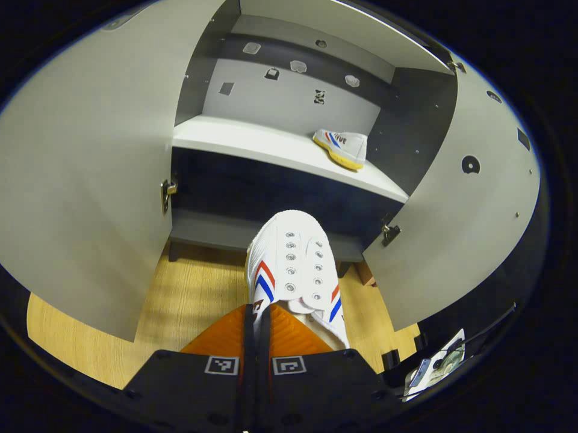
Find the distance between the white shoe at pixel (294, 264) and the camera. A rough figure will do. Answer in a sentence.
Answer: The distance from the camera to the white shoe at pixel (294, 264) is 15 cm.
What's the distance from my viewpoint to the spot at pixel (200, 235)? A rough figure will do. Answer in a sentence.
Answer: Relative to the camera, the spot at pixel (200, 235) sits at a depth of 41 cm.
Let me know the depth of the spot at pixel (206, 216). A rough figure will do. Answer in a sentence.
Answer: Judging by eye, the spot at pixel (206, 216) is 46 cm from the camera.
